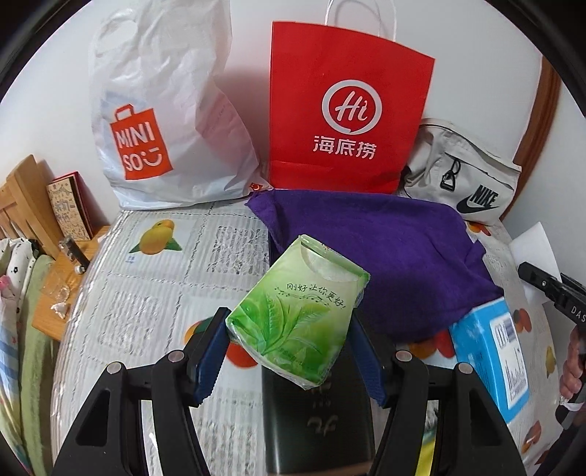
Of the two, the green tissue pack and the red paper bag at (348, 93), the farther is the red paper bag.
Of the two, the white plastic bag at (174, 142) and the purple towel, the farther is the purple towel.
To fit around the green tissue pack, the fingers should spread 5.0 centimetres.
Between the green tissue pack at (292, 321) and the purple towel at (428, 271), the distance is 26.5 centimetres.
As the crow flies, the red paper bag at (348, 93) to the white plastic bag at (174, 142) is 22.9 centimetres.
